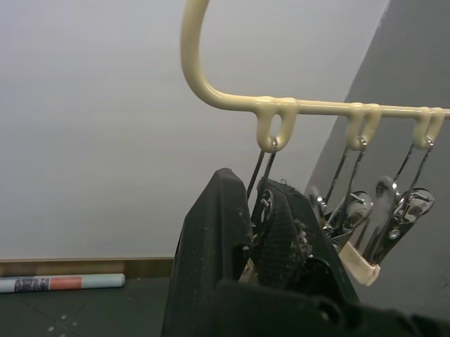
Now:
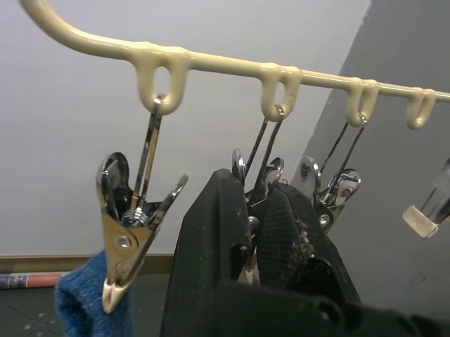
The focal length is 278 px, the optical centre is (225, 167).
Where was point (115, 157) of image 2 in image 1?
moved
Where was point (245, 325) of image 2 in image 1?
on the gripper
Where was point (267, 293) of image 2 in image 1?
on the gripper
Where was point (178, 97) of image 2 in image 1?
moved
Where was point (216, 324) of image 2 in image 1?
on the gripper
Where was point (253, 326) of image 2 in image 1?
on the gripper
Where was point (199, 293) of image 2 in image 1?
on the gripper
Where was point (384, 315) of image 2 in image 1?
on the gripper
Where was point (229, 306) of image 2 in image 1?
on the gripper
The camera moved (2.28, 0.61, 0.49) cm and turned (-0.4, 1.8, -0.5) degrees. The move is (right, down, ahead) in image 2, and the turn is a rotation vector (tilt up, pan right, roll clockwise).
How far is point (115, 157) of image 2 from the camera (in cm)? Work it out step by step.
In image 1: it moved, so can't triangulate
Depth by eye ≈ 10.4 cm
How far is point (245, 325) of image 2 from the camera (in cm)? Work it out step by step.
In image 1: it moves with the camera, so can't triangulate
Depth by eye ≈ 4.5 cm
